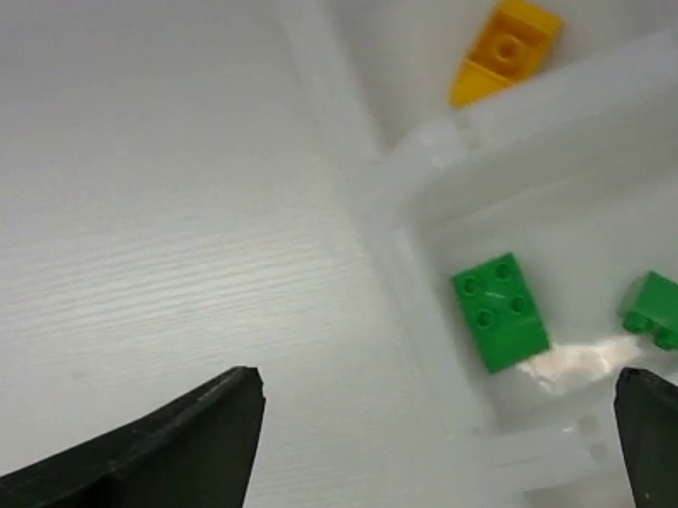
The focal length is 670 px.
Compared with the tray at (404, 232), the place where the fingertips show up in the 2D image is lower.
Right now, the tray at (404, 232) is 0.141 m from the gripper tips.
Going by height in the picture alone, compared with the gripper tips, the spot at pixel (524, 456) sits lower.
